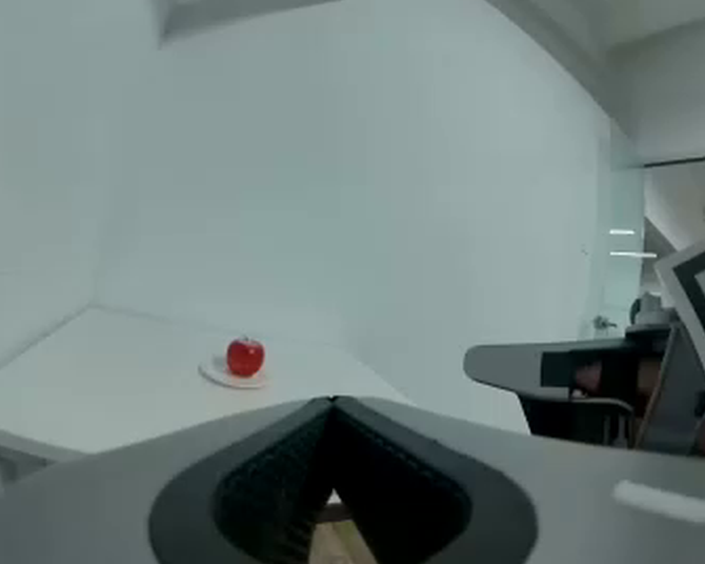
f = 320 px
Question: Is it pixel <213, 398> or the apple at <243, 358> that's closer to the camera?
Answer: pixel <213, 398>

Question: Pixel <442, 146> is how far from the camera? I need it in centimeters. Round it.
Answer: ~115 cm

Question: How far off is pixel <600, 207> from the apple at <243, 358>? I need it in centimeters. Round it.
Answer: ~225 cm

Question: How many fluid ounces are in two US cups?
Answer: 16 fluid ounces

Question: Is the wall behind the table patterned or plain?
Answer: Plain, with no pattern

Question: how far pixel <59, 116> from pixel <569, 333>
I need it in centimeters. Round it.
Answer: ~230 cm

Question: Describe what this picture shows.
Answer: Beyond the dark gripper fingers in the foreground, a red apple sits on a small white plate on a white table against plain pale walls, with some dark equipment off to the right.

